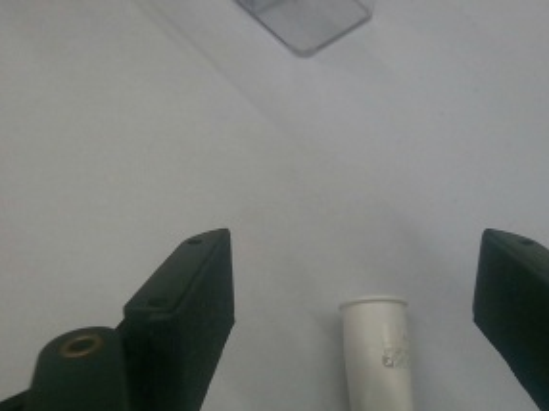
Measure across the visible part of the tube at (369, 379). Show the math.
Physical span ~ 2.3 cm
Edges: (346, 381), (411, 377)
Apparent span = sqrt((411 - 346)**2 + (381 - 377)**2) = 65 px
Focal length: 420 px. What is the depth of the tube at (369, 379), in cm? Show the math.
Distance = focal length * physical span / apparent span = 420 * 2.3 / 65 = 14.9 cm
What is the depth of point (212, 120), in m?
0.209
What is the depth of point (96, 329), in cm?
6.9
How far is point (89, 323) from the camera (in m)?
0.165
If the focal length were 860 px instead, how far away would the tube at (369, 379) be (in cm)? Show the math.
Distance = focal length * physical span / apparent span = 860 * 2.3 / 65 = 30.4 cm
